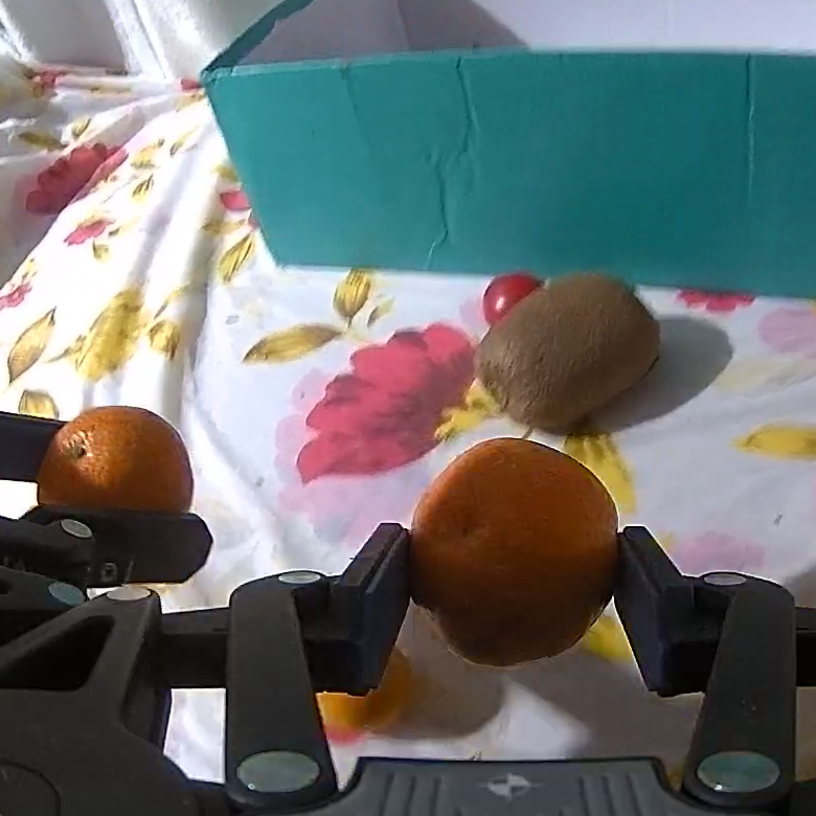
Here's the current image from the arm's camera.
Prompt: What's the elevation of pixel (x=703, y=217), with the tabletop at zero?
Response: Its height is 1.5 inches.

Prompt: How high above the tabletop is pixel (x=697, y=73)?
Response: It's 3.9 inches up.

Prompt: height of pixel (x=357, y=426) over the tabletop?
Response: It's 0.0 inches up.

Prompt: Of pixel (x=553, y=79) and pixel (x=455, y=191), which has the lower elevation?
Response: Pixel (x=455, y=191) is lower.

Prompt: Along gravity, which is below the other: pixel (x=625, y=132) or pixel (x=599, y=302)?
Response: It's pixel (x=599, y=302).

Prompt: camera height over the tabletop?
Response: It's 8.6 inches up.

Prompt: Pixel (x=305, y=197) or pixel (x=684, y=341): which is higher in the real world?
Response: Pixel (x=305, y=197) is higher.

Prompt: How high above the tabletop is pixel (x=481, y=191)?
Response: It's 1.8 inches up.

